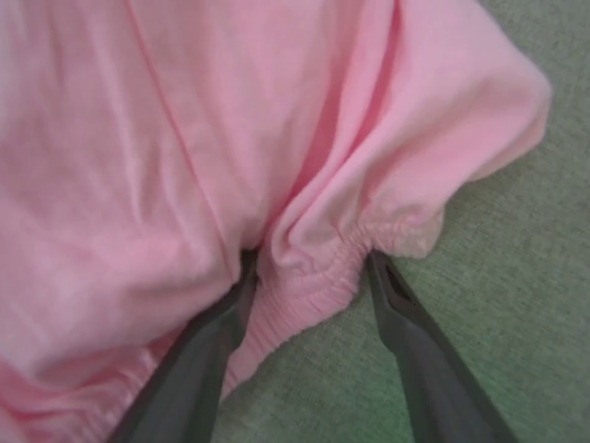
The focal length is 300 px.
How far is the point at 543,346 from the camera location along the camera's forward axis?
0.249 ft

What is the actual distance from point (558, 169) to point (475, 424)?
0.08 m

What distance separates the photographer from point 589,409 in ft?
0.23

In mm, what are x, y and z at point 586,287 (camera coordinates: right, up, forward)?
(82, -18, 77)

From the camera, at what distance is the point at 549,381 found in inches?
2.92

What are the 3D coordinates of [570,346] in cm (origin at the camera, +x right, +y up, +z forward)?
(7.7, -3.5, 7.5)

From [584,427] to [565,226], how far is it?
5.7 centimetres

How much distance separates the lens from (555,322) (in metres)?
0.08

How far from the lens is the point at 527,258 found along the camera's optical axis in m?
0.08

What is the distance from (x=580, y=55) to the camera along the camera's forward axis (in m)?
0.09

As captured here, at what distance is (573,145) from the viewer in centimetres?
8.6

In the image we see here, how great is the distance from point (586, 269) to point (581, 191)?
2.3 centimetres

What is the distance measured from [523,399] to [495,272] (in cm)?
3.6

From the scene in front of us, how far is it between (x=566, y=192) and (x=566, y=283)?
0.03 metres

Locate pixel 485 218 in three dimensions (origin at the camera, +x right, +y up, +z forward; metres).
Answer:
(0.055, 0.001, 0.083)

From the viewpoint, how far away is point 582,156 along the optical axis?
0.09 meters

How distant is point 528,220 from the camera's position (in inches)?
3.18
